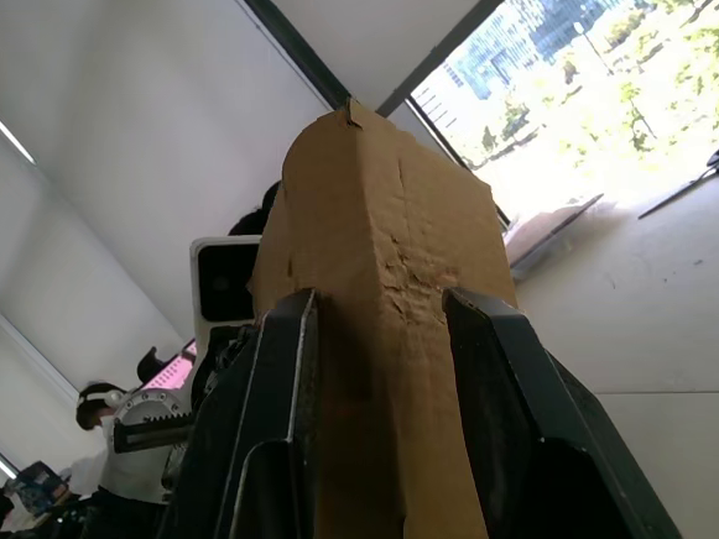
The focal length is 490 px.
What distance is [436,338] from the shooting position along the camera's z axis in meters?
0.106

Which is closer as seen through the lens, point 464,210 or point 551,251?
point 464,210

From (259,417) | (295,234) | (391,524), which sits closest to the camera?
(259,417)

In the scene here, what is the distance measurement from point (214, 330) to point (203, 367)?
0.018 meters

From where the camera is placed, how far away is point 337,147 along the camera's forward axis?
0.115m

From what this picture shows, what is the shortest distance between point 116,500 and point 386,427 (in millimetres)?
293

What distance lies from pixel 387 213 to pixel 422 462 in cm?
5.2

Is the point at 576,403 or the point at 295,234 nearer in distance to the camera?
the point at 576,403

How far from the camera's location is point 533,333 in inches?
3.00

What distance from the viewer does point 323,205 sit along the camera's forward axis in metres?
0.114

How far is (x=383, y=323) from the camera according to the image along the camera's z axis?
0.097m

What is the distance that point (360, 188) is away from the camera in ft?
0.355

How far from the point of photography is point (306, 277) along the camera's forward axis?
0.374 ft

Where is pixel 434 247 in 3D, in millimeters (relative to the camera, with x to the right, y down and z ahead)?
(18, -5, 118)

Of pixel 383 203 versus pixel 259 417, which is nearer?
pixel 259 417

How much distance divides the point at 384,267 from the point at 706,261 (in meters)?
0.376

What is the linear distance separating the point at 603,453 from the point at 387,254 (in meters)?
0.056

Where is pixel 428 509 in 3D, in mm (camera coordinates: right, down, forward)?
(13, 45, 91)

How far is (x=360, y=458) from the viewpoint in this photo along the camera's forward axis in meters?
0.092

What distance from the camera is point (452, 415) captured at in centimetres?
10.0

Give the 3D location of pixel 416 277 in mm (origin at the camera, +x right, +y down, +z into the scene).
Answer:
(13, 2, 108)

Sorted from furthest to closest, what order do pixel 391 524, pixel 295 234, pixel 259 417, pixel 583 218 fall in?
pixel 583 218 > pixel 295 234 > pixel 391 524 > pixel 259 417
